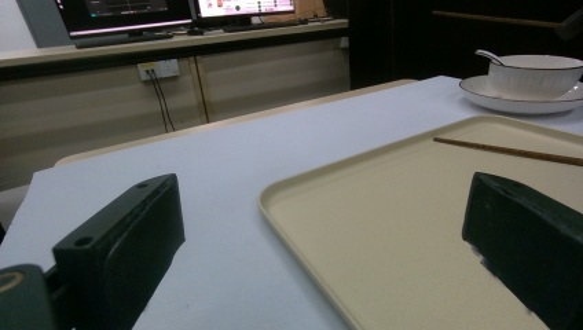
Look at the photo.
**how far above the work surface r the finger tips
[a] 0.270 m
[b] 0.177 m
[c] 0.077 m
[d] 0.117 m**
d

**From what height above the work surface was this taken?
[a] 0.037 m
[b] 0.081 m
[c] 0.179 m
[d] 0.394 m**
c

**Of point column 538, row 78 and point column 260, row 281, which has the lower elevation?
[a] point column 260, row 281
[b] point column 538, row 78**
a

